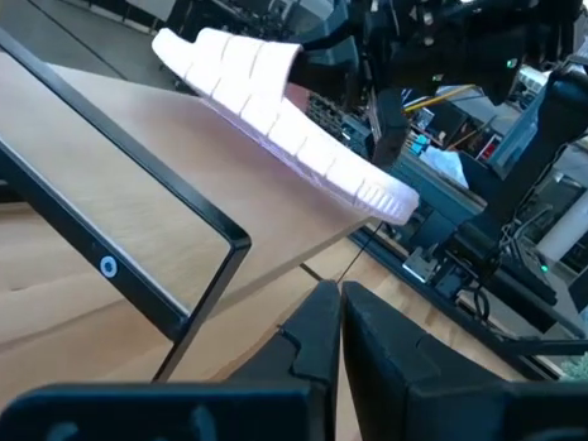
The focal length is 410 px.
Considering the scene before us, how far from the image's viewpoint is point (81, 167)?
6.60 inches

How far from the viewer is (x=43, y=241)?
0.301 metres

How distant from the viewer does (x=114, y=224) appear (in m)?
0.148

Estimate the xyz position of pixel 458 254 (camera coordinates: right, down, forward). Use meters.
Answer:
(0.284, 0.059, 0.699)

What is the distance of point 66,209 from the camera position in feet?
0.470

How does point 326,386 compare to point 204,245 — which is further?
point 204,245

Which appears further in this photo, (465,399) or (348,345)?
(348,345)

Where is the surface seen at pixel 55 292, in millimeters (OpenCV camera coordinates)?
(-156, 47, 268)

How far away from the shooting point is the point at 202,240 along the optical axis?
0.167 m

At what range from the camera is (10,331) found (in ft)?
0.761

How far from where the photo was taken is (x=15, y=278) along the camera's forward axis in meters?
0.263

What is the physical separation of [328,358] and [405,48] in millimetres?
254

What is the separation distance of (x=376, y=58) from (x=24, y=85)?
20.5cm

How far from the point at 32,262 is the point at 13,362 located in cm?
8.2

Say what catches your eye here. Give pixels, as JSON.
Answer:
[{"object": "board", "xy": [85, 134]}]

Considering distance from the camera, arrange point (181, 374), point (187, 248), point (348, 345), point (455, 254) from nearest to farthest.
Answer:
point (348, 345) → point (187, 248) → point (181, 374) → point (455, 254)

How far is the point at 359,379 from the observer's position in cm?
8.1
